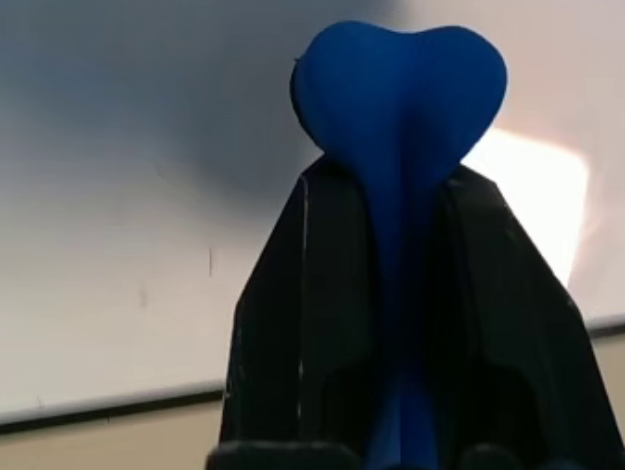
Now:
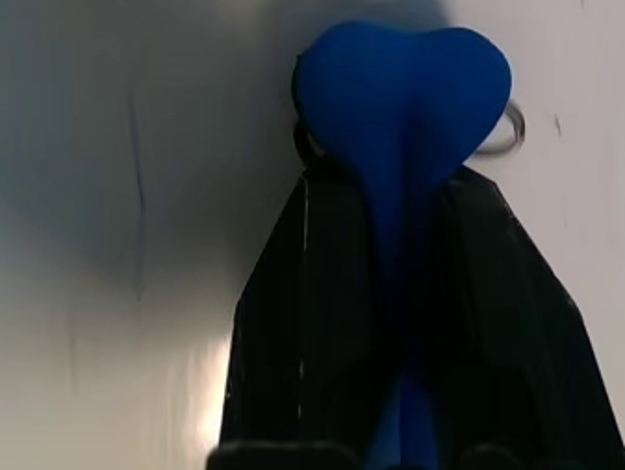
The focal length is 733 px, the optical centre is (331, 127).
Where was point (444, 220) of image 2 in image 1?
on the gripper
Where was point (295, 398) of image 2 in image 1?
on the gripper
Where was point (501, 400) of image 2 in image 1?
on the gripper
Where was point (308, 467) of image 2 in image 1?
on the gripper
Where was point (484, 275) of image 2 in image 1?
on the gripper
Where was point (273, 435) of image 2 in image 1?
on the gripper
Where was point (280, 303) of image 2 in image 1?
on the gripper
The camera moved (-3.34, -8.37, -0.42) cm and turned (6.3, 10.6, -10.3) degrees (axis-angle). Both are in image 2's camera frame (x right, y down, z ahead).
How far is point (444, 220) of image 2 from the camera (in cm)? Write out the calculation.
Match in image 1: it moves with the camera, so can't triangulate
Depth ~ 10.3 cm
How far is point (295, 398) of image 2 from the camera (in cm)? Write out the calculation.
Match in image 1: it moves with the camera, so can't triangulate
Depth ~ 7.5 cm
